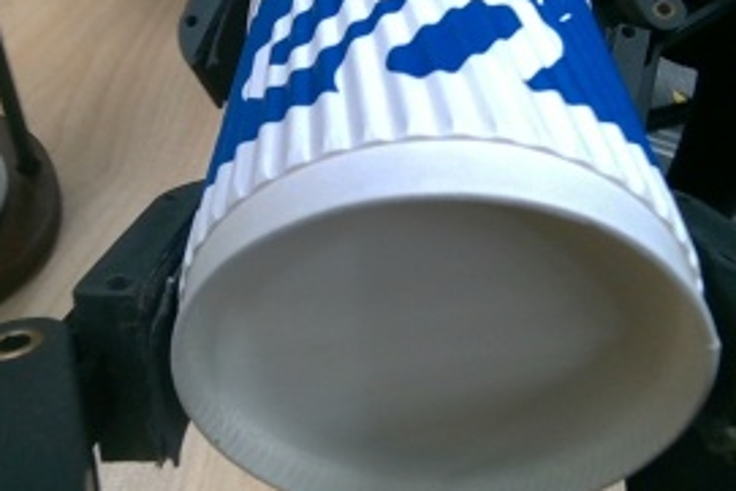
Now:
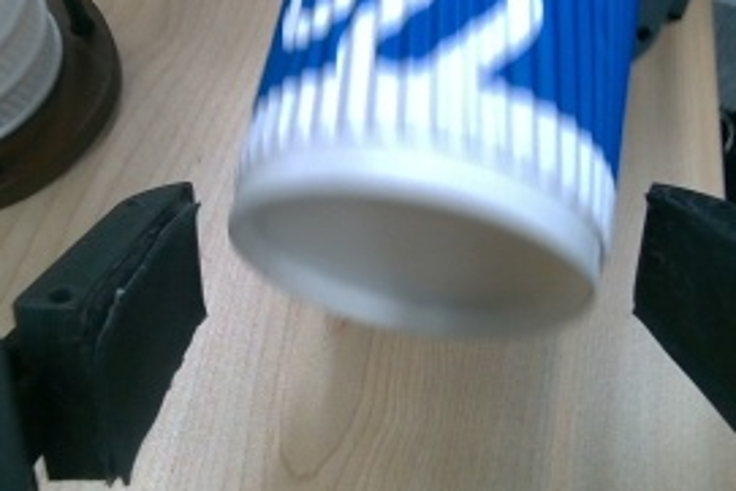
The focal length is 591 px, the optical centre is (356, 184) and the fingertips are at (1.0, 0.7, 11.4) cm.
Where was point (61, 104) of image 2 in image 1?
out of view
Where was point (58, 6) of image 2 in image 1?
[7, 147]
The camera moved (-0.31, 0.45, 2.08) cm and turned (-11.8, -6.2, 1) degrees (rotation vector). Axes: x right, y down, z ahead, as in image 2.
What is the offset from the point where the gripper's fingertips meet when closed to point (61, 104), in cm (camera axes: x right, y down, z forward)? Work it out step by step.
Match in image 1: out of view, so can't triangulate
Estimated depth ~ 20.0 cm
Right of the camera = (x - centre x) * depth / focal length = (61 - 356) * 20.0 / 591 = -10.0 cm
Down from the camera = (y - centre y) * depth / focal length = (104 - 184) * 20.0 / 591 = -2.7 cm
Offset = (right, down, depth) - fingertips = (-10.0, -2.7, 20.0) - (1.0, 0.7, 11.4) = (-11.0, -3.4, 8.6) cm
Between the fingers? no
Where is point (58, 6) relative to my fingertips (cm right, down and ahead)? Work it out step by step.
Match in image 1: (7, 147)
Lens distortion: small
With the camera's turn undone = (7, 147) rotated by (11.8, 6.2, -1) degrees = (77, 33)
Shift in y = 33 - 6 = 27 px
Pixels from centre = 33 - 184 = -151 px
Depth = (focal length * move down - pixels from centre * move ahead) / shift = (591 * 0.45 - (-151) * 2.08) / 27 = (265.95 - (-314.08)) / 27 = 580.03 / 27 = 21.5 cm
Right of the camera = (x - centre x) * depth / focal length = (58 - 356) * 21.5 / 591 = -10.8 cm
Down from the camera = (y - centre y) * depth / focal length = (6 - 184) * 21.5 / 591 = -6.5 cm
Offset = (right, down, depth) - fingertips = (-10.8, -6.5, 21.5) - (1.0, 0.7, 11.4) = (-11.8, -7.2, 10.1) cm
Between the fingers? no
